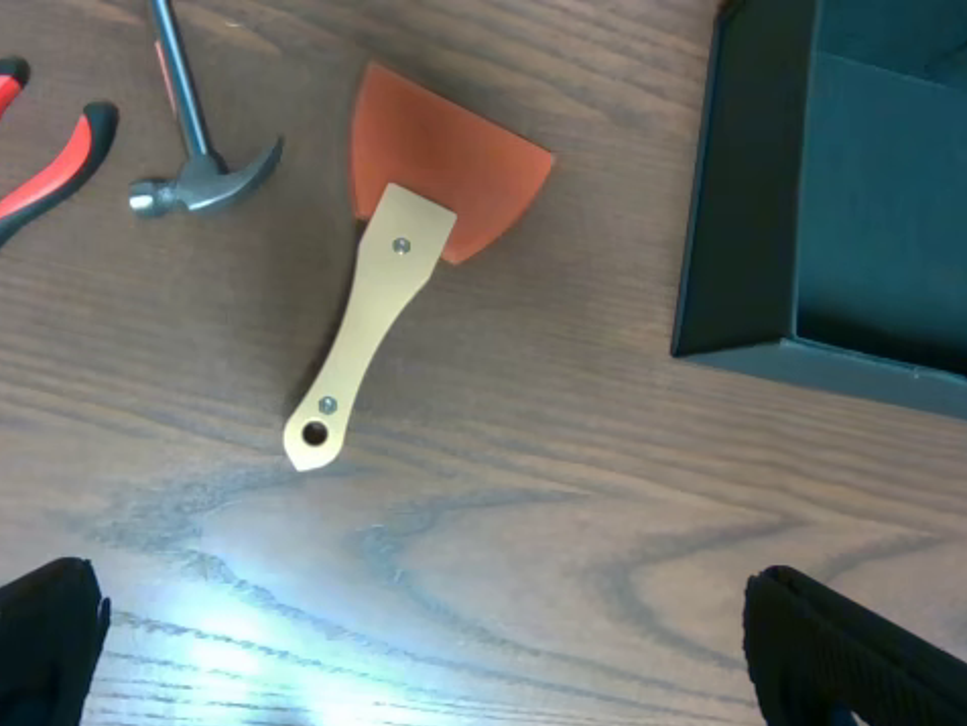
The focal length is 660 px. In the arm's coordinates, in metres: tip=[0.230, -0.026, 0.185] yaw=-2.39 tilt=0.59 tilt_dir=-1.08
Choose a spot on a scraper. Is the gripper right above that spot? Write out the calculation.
Scraper: pixel (382, 287)
Where the gripper would land: (345, 494)
Offset right in the image ≈ 0.013 m
Offset up in the image ≈ 0.089 m
Image right, in the arm's axes = (cos(yaw), sin(yaw)) = (cos(-2.39), sin(-2.39)) = (-0.731, -0.683)
Image up, in the arm's axes = (-sin(yaw), cos(yaw)) = (0.683, -0.731)
Move = offset right × image right + offset up × image up = 0.013 × (-0.731, -0.683) + 0.089 × (0.683, -0.731) = (0.051, -0.074) m
New position = tip + move = (0.230, -0.026) + (0.051, -0.074) = (0.281, -0.100) m
Length of the move = √(0.051² + (-0.074)²) = 0.090 m
Lined up (within 0.02 m)? 0.090 ≥ 0.02, so no
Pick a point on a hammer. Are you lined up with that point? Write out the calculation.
Hammer: pixel (200, 151)
Where the gripper would land: (345, 494)
Offset right in the image ≈ -0.067 m
Offset up in the image ≈ 0.147 m
Image right, in the arm's axes = (cos(yaw), sin(yaw)) = (cos(-2.39), sin(-2.39)) = (-0.731, -0.683)
Image up, in the arm's axes = (-sin(yaw), cos(yaw)) = (0.683, -0.731)
Move = offset right × image right + offset up × image up = -0.067 × (-0.731, -0.683) + 0.147 × (0.683, -0.731) = (0.149, -0.062) m
New position = tip + move = (0.230, -0.026) + (0.149, -0.062) = (0.379, -0.088) m
Length of the move = √(0.149² + (-0.062)²) = 0.161 m
Lined up (within 0.02 m)? 0.161 ≥ 0.02, so no
